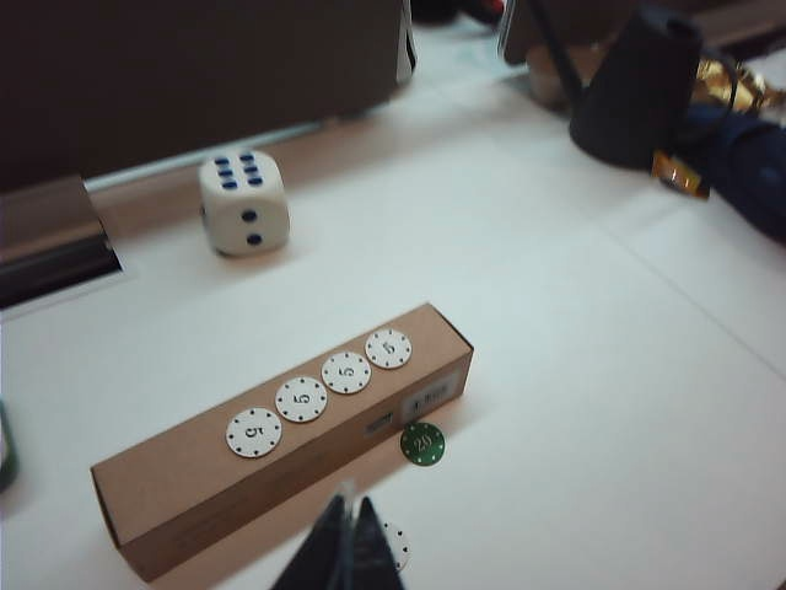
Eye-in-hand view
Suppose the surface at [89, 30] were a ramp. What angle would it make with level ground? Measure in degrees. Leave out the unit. 87
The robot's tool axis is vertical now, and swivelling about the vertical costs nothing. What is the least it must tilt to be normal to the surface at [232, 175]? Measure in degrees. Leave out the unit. 1
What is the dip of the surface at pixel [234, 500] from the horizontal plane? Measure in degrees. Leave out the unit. 87
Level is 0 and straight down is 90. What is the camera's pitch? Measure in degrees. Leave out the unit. 49
